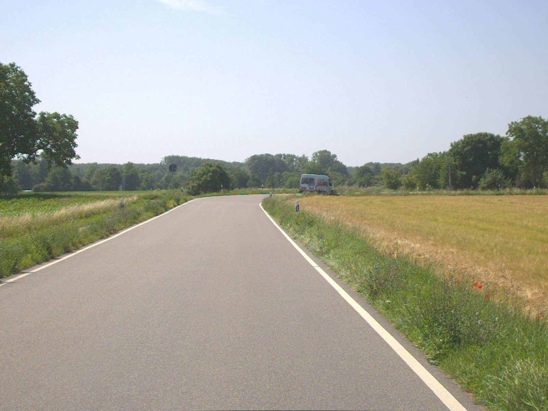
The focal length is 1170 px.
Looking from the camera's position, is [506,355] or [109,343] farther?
[109,343]

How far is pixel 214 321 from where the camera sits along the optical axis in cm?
1326

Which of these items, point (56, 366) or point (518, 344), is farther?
point (56, 366)

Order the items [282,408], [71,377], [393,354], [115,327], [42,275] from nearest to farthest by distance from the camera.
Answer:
[282,408] → [71,377] → [393,354] → [115,327] → [42,275]

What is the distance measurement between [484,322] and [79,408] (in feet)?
11.0

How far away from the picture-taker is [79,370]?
9.77 metres

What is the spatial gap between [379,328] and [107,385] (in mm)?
4604

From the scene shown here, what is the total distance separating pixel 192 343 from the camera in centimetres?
1144

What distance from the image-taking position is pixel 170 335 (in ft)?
39.1

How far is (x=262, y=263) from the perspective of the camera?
2356 centimetres

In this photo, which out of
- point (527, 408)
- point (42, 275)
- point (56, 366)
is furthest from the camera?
point (42, 275)

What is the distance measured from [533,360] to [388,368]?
1752 mm

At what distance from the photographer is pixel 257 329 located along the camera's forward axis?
12.6 m

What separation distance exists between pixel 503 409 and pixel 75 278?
42.0ft

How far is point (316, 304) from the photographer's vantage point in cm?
1542

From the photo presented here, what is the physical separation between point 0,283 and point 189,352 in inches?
355

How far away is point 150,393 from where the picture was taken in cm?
863

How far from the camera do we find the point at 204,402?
8.35m

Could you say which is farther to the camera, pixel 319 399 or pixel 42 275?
pixel 42 275

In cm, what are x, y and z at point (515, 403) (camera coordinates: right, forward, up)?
(159, 773, -130)

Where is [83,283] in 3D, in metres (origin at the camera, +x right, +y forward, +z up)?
(-3.06, 18.86, -1.24)

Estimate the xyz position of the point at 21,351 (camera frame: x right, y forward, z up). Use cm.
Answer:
(-237, 1102, -136)

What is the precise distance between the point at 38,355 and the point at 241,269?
11.0 meters
